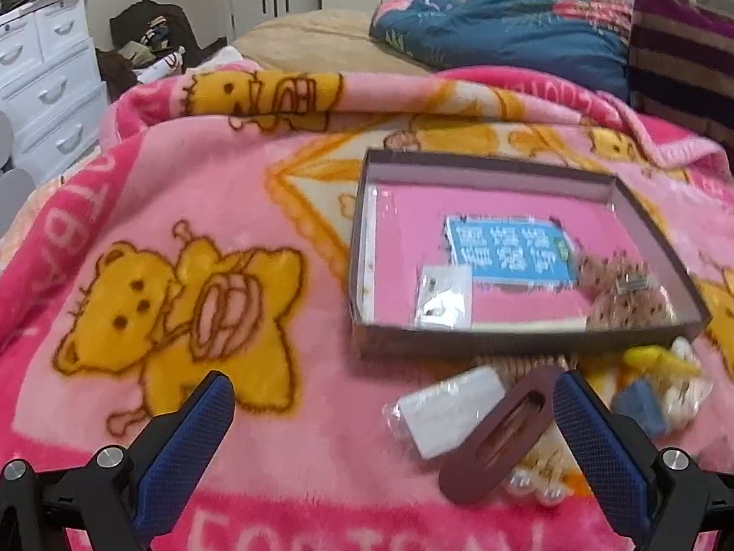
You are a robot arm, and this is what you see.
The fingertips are 4 in off the bed.
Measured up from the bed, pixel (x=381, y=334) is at 1 in.
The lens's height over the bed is 9 in.
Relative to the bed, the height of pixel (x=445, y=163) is 1 in.
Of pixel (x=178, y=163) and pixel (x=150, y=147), pixel (x=150, y=147) is higher.
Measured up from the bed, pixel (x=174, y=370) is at 0 in.
